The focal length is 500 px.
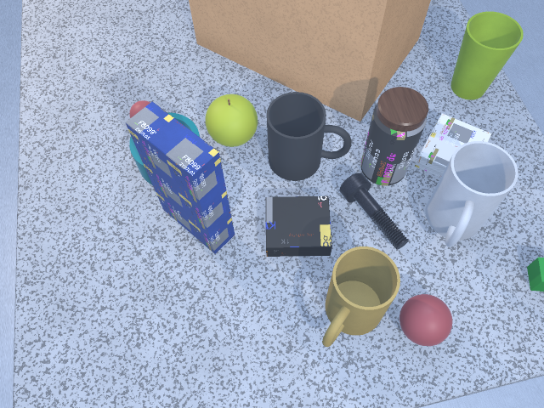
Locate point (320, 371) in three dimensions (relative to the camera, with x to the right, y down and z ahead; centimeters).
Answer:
(5.4, 18.8, 55.5)

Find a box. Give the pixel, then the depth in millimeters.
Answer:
(297, 226), 611 millimeters

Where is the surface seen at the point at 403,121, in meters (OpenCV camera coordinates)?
(0.147, -0.093, 0.556)

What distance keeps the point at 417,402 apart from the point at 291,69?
1.541 ft

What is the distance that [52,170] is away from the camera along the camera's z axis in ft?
2.27

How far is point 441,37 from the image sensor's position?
805mm

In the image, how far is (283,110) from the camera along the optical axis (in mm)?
651

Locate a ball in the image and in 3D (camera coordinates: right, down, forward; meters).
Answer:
(426, 320), at (0.164, 0.123, 0.526)

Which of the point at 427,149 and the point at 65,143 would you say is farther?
the point at 65,143

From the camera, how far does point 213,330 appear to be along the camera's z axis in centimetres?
58.0

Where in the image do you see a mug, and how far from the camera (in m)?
(362, 287), 0.598 m

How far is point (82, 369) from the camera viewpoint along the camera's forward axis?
1.840 feet

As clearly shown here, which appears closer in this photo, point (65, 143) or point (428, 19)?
point (65, 143)

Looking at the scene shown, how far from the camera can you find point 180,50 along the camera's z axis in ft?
2.63

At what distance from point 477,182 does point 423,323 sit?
20.7 cm

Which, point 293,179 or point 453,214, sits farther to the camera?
point 293,179

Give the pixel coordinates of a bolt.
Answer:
[360,195]

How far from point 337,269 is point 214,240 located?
15.7 centimetres

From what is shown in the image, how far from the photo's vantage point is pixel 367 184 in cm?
63.6

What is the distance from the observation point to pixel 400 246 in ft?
1.99

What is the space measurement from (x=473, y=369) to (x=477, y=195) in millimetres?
194
